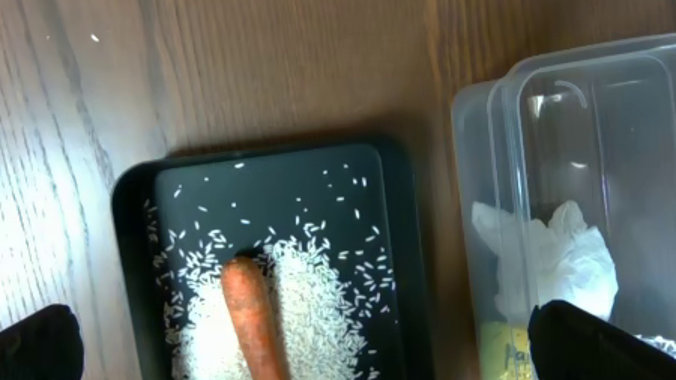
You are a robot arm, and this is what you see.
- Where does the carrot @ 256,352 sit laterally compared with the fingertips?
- Left by 3 centimetres.
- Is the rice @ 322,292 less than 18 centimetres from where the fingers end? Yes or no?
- No.
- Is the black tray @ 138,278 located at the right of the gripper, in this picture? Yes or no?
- No.
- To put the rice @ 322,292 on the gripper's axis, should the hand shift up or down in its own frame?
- Down.
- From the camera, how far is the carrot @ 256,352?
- 32 centimetres.
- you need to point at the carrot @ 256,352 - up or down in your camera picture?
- Down.
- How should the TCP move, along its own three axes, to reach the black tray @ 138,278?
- Left by 11 centimetres, down by 14 centimetres, forward by 19 centimetres.
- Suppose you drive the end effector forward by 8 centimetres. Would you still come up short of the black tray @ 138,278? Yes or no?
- Yes.
